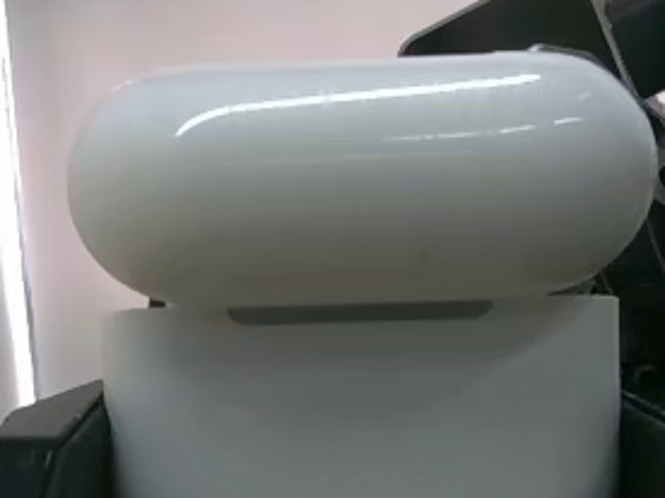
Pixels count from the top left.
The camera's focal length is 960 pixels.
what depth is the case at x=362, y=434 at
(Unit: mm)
88 millimetres

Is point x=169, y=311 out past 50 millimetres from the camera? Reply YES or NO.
YES

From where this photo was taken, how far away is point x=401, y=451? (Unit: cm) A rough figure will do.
9 centimetres

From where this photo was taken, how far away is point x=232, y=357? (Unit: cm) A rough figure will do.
9 centimetres

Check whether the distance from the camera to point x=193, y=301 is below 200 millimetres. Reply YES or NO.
YES

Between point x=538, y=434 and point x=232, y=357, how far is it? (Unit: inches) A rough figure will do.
1 inch

